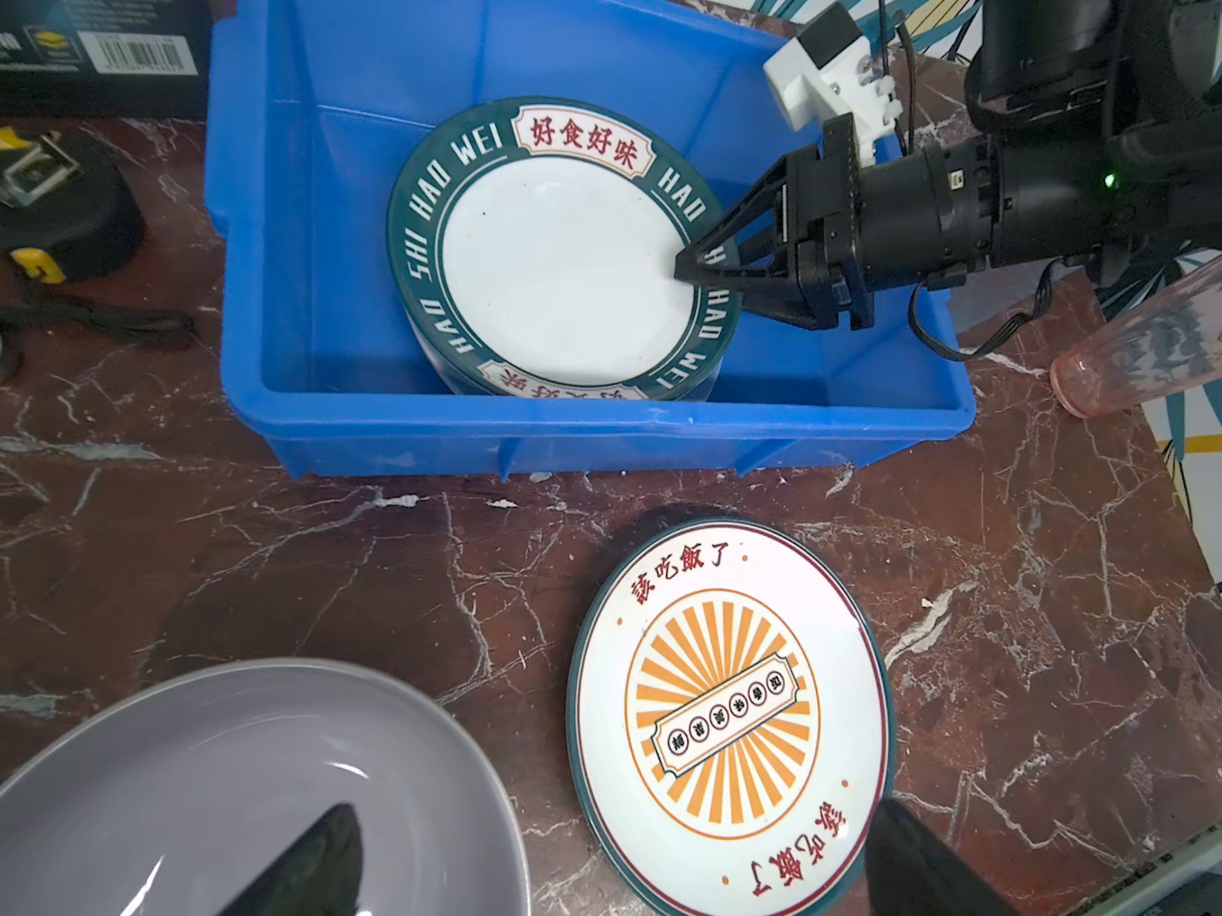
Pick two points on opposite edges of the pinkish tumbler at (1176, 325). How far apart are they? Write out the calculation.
Actual span ≈ 7.8 cm
Opposite edges: (1164, 288), (1197, 387)
Span in the image = √((1197 - 1164)² + (387 - 288)²) = 104 px
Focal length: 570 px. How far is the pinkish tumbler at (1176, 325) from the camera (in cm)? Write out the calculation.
Depth = focal length × actual span / span in the image = 570 × 7.8 / 104 = 42.8 cm
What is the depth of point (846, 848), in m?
0.314
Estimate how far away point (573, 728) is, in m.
0.277
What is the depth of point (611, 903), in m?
0.285
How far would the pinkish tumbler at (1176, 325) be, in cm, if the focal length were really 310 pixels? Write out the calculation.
Depth = focal length × actual span / span in the image = 310 × 7.8 / 104 = 23.2 cm
